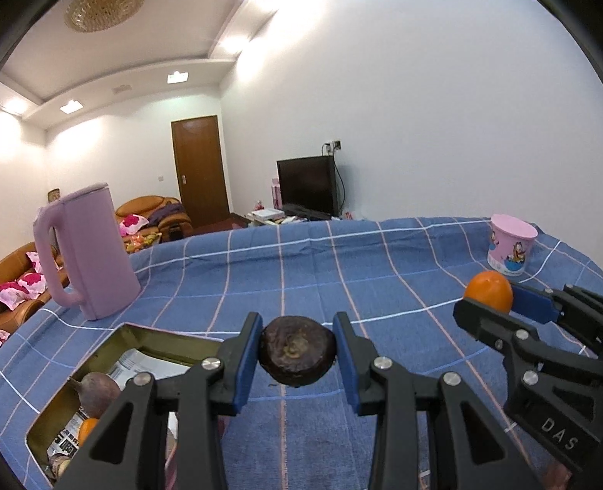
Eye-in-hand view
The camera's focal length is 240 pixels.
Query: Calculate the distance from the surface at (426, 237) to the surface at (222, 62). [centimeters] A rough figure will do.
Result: Best guess: 393 centimeters.
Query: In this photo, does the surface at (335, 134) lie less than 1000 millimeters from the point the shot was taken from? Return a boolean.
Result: false
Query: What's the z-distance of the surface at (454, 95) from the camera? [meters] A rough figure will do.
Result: The depth is 0.78 meters.
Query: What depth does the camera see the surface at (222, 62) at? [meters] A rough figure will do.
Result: It's roughly 2.69 meters from the lens.
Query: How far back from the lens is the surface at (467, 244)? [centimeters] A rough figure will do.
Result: 37 centimeters from the camera.
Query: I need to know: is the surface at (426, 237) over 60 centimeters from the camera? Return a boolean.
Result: false
